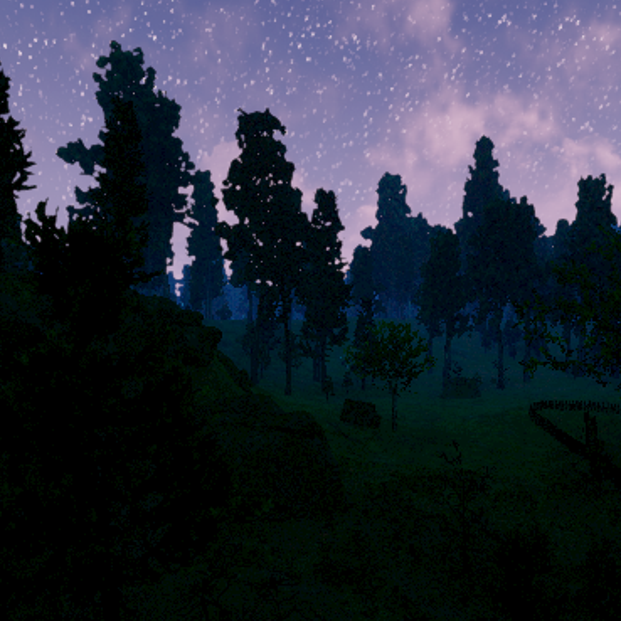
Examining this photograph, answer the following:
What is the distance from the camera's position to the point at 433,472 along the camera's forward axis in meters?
37.0

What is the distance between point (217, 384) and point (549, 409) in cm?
4261

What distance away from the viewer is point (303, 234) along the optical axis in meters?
79.1

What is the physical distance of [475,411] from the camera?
71.1 metres

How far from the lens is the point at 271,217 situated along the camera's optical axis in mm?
78970

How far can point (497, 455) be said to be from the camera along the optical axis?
4249cm

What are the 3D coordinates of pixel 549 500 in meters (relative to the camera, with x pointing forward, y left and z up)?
(31.35, -14.72, -11.70)

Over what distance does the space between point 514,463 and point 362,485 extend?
13.9m

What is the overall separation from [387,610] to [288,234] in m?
65.8

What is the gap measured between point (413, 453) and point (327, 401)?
1369 inches

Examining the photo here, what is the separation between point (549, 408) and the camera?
65430mm

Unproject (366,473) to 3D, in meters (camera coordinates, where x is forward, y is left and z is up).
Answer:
(36.15, -3.80, -11.21)

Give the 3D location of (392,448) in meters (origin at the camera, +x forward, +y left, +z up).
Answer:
(43.11, -6.75, -11.31)

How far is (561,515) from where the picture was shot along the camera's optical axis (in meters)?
29.8

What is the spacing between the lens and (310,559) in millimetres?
22451

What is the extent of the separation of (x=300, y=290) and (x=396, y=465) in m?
43.9

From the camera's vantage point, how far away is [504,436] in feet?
167
